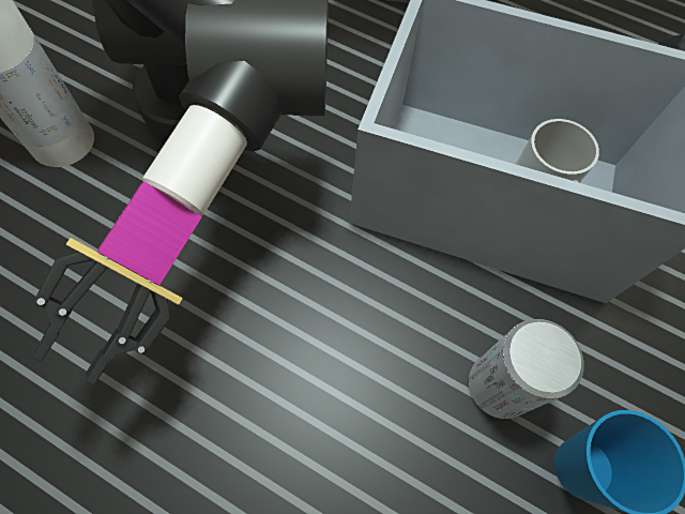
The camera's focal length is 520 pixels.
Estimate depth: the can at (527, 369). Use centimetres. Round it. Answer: 42 cm
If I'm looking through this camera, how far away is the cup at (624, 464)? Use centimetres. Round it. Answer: 48 cm
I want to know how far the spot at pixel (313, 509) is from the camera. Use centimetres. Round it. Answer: 48 cm
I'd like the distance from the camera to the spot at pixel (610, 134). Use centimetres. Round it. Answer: 61 cm
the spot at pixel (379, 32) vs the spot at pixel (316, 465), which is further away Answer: the spot at pixel (379, 32)
